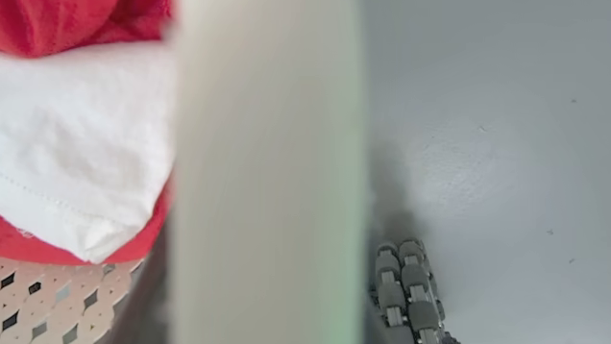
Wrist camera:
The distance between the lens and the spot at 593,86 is 0.428 m.
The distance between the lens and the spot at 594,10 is 0.404 m.
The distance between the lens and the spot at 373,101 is 0.444 m.
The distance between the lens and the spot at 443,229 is 0.491 m.
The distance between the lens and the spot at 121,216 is 0.162 m.
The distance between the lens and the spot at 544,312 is 0.521 m.
